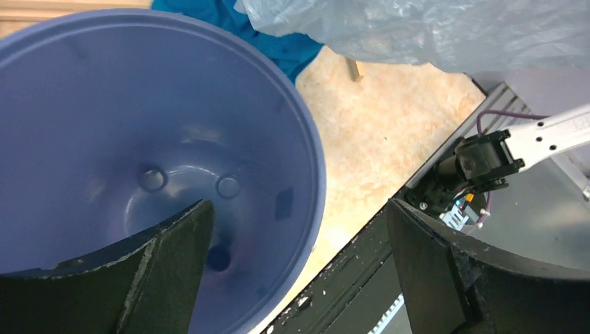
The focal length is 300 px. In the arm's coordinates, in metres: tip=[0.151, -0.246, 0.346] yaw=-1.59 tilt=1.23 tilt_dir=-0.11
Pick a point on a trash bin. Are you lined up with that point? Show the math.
Trash bin: at (83, 104)
Where the gripper would land if it went straight down: (246, 253)
Offset right in the image ≈ -0.156 m
Offset up in the image ≈ 0.097 m
Image right, in the arm's axes = (cos(yaw), sin(yaw)) = (cos(-1.59), sin(-1.59)) = (-0.019, -1.000)
Image up, in the arm's axes = (-sin(yaw), cos(yaw)) = (1.000, -0.019)
Move = offset right × image right + offset up × image up = -0.156 × (-0.019, -1.000) + 0.097 × (1.000, -0.019) = (0.100, 0.154) m
Target = tip + move = (0.151, -0.246) + (0.100, 0.154) = (0.251, -0.092) m
Length of the move = √(0.100² + 0.154²) = 0.184 m
Lined up (within 0.02 m)? 0.184 ≥ 0.02, so no
